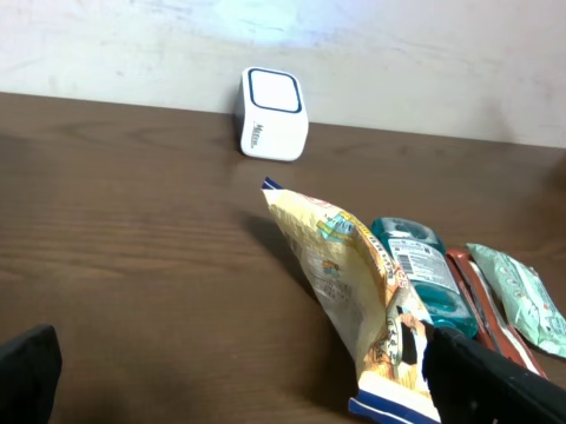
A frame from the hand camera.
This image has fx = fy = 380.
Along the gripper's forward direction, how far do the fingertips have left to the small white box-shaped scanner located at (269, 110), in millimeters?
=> Still 437 mm.
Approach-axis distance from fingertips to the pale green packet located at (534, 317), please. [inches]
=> The pale green packet located at (534, 317) is 7.3 in ahead.
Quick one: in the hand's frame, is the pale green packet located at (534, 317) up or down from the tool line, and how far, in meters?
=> The up/down offset of the pale green packet located at (534, 317) from the tool axis, in the tool frame, is 0.154 m down.
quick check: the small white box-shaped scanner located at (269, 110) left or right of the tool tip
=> right
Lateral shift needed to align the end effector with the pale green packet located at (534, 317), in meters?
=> 0.257 m to the right.
